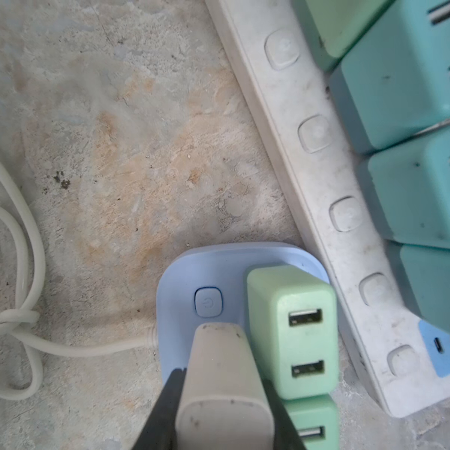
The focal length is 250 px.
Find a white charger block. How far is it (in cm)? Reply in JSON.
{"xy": [225, 419], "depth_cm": 6.3}
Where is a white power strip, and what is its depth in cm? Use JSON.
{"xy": [280, 78], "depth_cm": 12.8}
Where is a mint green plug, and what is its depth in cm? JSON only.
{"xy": [290, 299], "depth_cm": 8.9}
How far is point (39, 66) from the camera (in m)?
0.150
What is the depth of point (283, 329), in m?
0.089
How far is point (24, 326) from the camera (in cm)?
16.0
